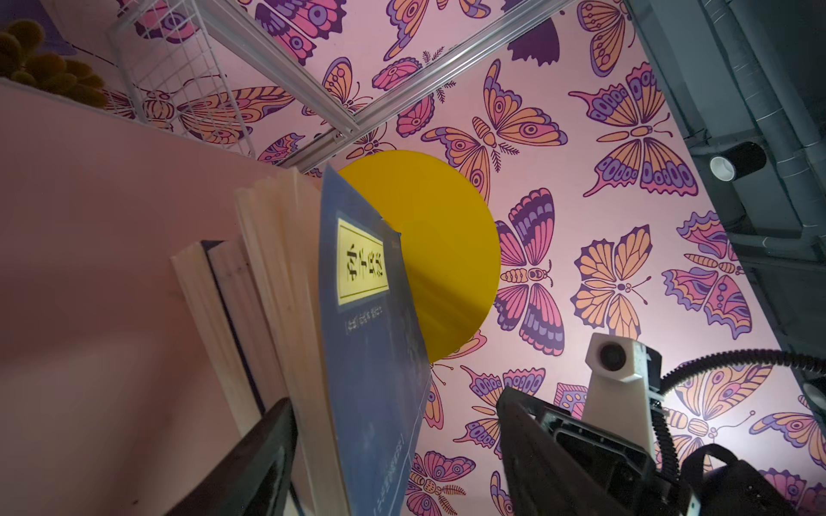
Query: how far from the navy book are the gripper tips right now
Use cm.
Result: 3.2
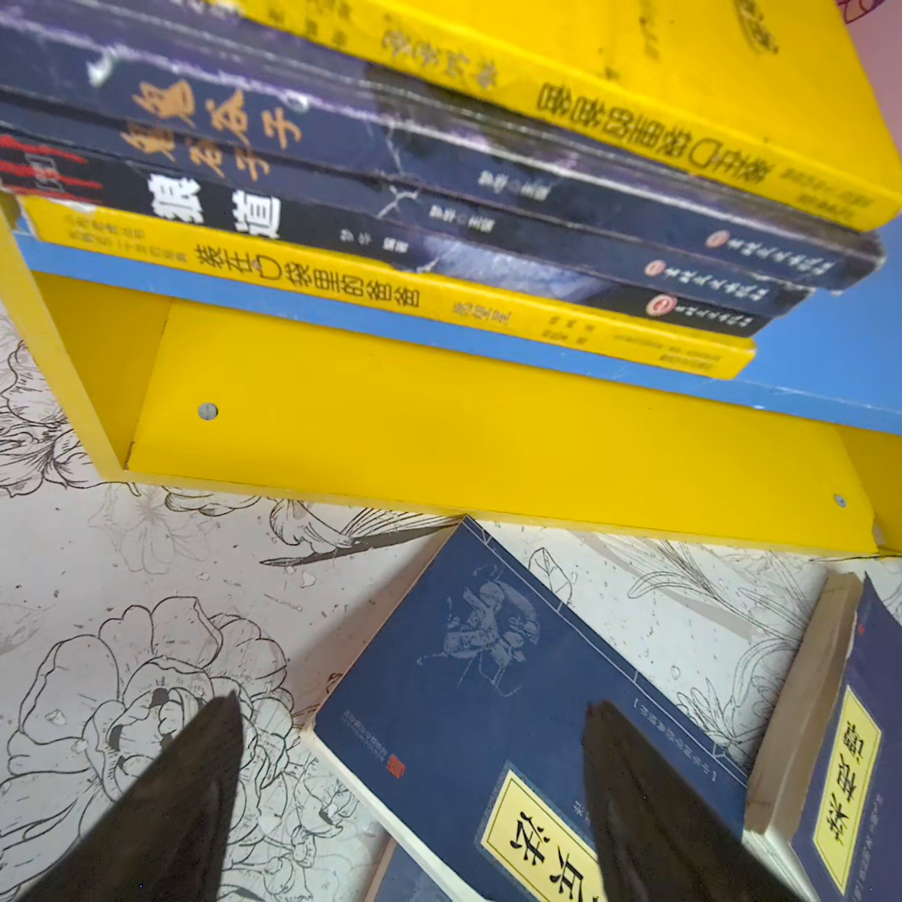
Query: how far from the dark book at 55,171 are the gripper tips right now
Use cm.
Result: 13.0
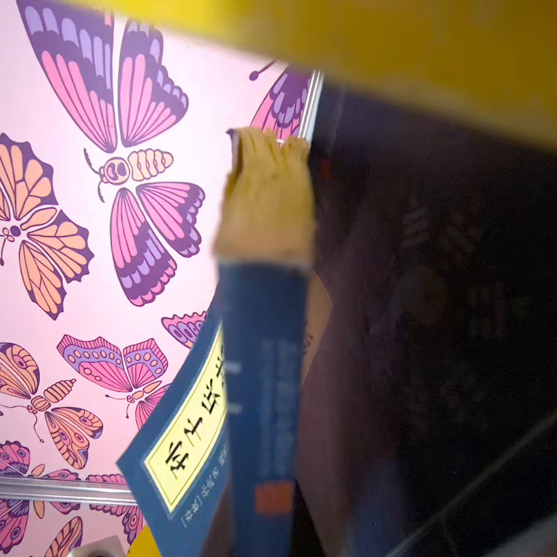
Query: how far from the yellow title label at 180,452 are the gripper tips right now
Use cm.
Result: 7.8
